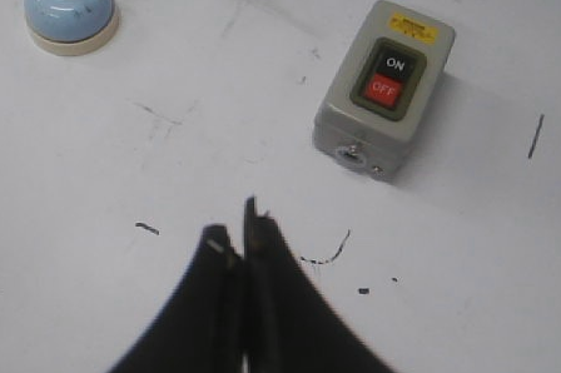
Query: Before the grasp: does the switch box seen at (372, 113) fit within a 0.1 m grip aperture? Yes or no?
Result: yes
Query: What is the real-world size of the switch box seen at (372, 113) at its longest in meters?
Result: about 0.107 m
